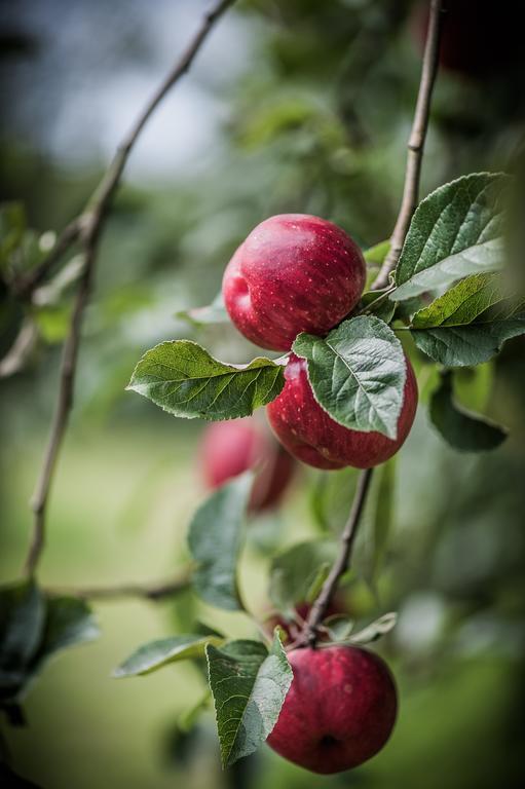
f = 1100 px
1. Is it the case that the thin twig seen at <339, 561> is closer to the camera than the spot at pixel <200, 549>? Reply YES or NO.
YES
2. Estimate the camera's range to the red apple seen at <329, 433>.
0.521 m
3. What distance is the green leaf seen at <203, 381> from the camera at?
0.518 m
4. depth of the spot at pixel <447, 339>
0.520 m
